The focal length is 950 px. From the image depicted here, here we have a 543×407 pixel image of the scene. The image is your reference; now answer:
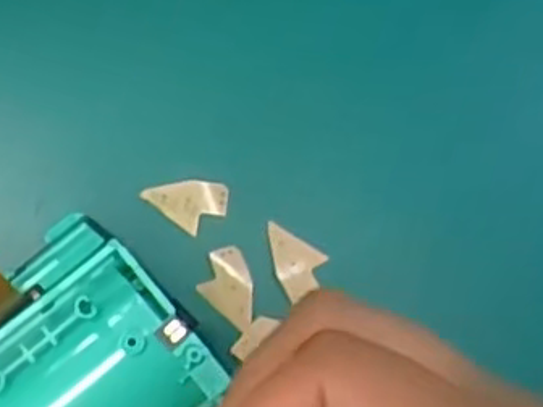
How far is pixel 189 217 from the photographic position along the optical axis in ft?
0.95

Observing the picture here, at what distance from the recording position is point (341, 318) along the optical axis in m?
0.20

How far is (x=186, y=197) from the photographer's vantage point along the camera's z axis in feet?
0.95

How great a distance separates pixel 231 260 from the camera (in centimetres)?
28.6

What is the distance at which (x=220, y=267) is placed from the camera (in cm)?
28.5

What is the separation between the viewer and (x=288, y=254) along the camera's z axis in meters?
0.29

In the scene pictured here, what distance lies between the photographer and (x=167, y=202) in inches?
11.39

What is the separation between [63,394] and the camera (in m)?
0.25

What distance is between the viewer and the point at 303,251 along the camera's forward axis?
290 millimetres
